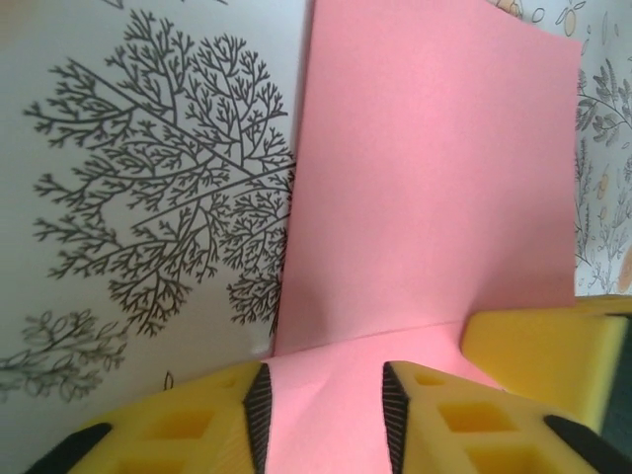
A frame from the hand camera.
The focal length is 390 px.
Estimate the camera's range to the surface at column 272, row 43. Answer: The camera sees the surface at column 272, row 43 at a depth of 3.1 in.
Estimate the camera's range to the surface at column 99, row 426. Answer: The camera sees the surface at column 99, row 426 at a depth of 2.5 in.
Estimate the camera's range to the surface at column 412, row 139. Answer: The camera sees the surface at column 412, row 139 at a depth of 4.3 in.
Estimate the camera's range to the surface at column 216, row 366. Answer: The camera sees the surface at column 216, row 366 at a depth of 3.5 in.
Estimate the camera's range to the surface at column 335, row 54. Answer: The camera sees the surface at column 335, row 54 at a depth of 3.5 in.
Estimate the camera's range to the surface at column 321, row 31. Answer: The camera sees the surface at column 321, row 31 at a depth of 3.4 in.
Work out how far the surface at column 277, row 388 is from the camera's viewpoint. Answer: The surface at column 277, row 388 sits 3.9 in from the camera.
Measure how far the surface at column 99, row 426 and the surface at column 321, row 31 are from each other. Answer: Measured point to point, the surface at column 99, row 426 and the surface at column 321, row 31 are 3.5 in apart.
